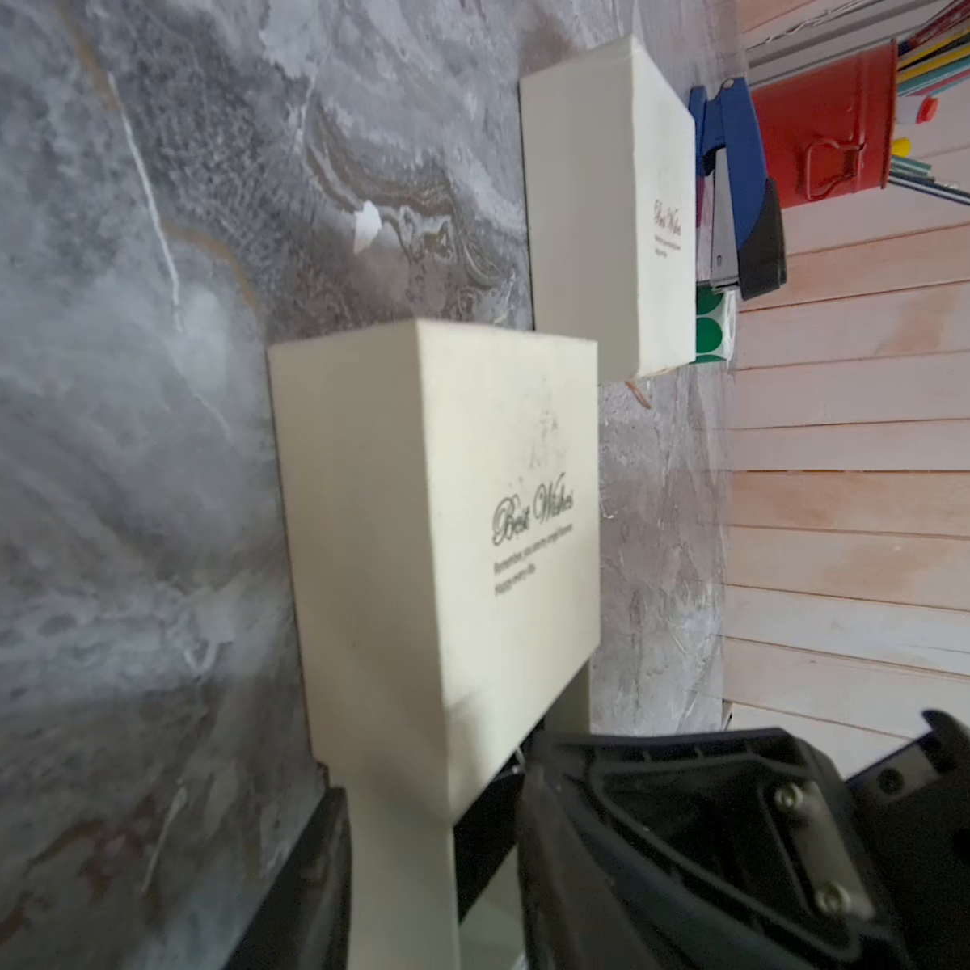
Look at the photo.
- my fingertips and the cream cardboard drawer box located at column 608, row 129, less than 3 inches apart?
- No.
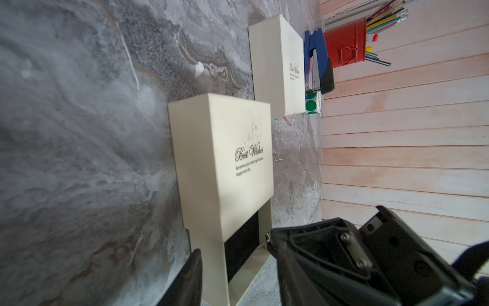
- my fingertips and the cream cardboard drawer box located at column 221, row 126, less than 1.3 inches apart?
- No.
